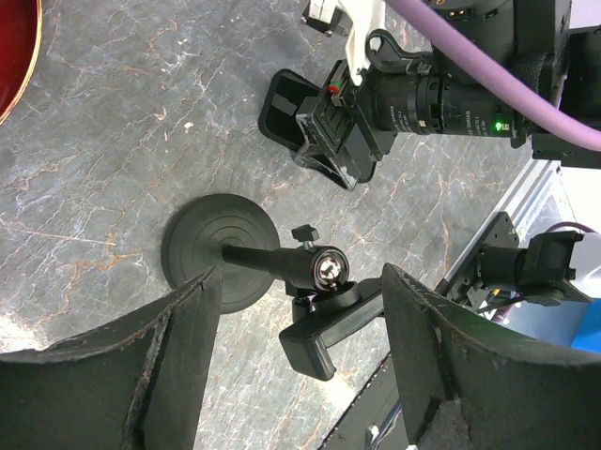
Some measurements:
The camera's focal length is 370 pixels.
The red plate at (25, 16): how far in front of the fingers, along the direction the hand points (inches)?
The red plate at (25, 16) is 7.8 in ahead.
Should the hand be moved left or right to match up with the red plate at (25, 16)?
Left, I think.
